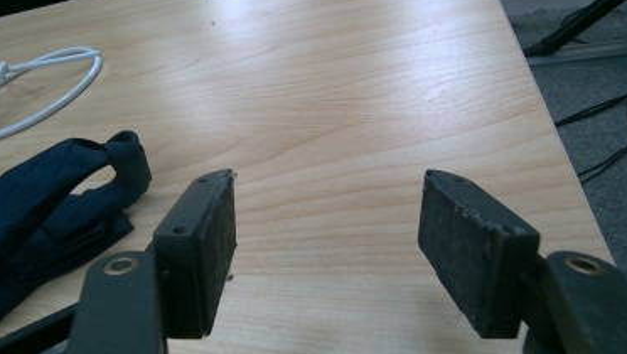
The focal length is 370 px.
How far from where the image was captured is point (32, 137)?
0.27 meters

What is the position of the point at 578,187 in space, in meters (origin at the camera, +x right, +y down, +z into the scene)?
(0.099, 0.004, 0.139)

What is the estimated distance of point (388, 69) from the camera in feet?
0.71

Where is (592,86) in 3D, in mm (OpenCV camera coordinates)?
(790, -256, 1063)

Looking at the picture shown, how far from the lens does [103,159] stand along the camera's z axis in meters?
0.15

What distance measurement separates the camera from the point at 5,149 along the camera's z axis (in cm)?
26.2

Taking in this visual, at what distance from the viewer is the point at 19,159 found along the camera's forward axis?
24.8 centimetres

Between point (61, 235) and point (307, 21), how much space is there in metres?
0.22

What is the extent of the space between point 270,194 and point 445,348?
0.10 metres

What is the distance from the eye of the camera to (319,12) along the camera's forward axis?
11.43 inches

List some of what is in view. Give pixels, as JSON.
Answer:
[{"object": "dark navy fabric bow tie", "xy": [34, 206]}, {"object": "white wire display stand", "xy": [22, 81]}]

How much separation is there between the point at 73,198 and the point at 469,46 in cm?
22.4

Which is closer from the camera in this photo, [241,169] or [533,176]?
[533,176]

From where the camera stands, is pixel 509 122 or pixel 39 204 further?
pixel 509 122

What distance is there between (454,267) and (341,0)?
26.6 cm

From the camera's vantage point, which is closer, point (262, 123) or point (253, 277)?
point (253, 277)

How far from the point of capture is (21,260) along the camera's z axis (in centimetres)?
15.5

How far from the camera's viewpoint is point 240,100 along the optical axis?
0.23 m
